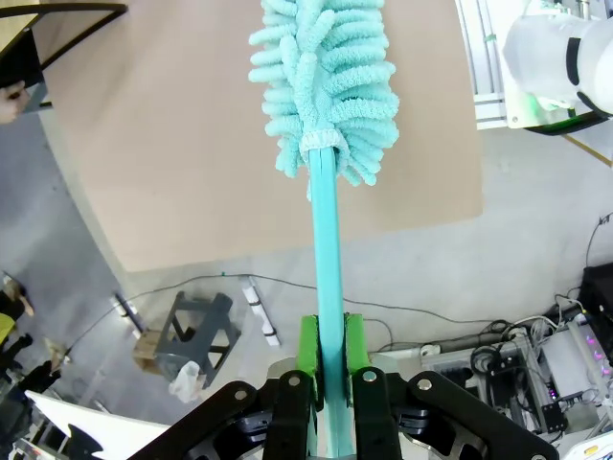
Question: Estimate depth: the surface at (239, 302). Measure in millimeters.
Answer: 1798 mm.

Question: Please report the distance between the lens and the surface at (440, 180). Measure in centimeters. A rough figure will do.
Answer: 42 cm.

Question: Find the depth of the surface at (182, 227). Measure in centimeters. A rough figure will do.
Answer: 51 cm.

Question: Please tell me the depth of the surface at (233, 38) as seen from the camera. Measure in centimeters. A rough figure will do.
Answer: 36 cm.

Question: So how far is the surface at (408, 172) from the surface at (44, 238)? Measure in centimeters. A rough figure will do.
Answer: 229 cm.

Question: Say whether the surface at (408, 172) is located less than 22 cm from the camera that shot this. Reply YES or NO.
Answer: NO.

